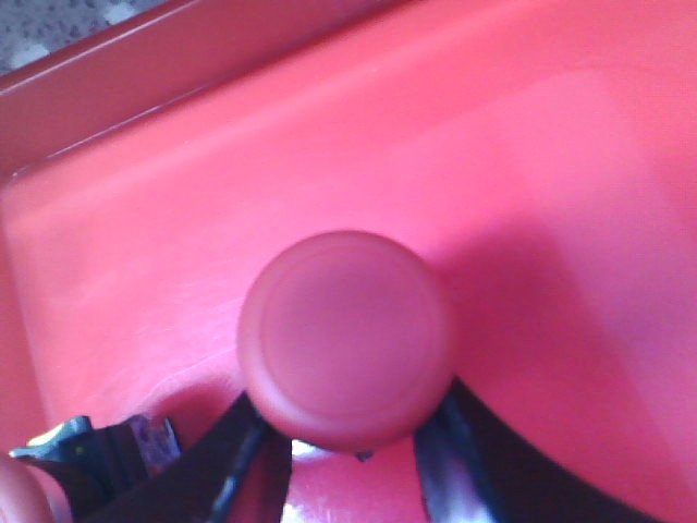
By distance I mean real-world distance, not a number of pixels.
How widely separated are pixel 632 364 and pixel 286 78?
149 millimetres

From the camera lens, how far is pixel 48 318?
0.190 m

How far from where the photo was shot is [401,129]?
0.189 meters

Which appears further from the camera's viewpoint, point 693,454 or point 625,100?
point 625,100

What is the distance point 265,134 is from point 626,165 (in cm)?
12.3

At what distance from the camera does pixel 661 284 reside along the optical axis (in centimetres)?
16.5

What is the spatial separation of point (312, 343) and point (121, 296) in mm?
129

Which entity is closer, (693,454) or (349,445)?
(349,445)

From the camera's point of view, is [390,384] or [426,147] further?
[426,147]

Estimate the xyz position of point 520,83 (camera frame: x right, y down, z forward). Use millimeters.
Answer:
(61, -57, 188)

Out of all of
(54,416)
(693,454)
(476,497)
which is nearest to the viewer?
(476,497)

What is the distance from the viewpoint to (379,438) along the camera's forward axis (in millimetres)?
78

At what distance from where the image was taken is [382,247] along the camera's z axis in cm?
8.7

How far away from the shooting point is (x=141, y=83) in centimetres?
18.7

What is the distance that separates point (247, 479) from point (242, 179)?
0.446 ft

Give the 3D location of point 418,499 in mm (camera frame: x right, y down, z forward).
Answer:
(22, 74, 159)

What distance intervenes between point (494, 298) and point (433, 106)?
70mm

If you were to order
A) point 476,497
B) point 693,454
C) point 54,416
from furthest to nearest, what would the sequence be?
point 54,416
point 693,454
point 476,497

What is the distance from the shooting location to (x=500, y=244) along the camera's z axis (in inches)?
6.88

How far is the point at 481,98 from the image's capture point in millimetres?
188

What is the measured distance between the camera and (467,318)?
6.70 inches

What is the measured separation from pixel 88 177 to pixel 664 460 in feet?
0.691

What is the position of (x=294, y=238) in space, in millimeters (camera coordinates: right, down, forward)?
(-17, -4, 185)
